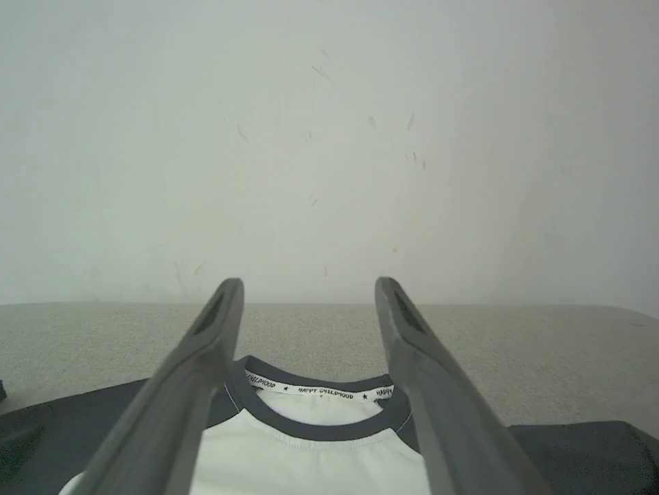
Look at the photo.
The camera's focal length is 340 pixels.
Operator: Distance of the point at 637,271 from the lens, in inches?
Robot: Approximately 27.7 in.
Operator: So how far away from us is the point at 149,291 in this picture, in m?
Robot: Approximately 0.599 m.
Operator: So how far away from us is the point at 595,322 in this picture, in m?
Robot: Approximately 0.498 m.
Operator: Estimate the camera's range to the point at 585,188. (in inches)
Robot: Approximately 24.3 in.
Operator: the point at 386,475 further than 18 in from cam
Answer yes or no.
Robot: No.
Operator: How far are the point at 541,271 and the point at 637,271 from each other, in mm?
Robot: Approximately 226 mm.
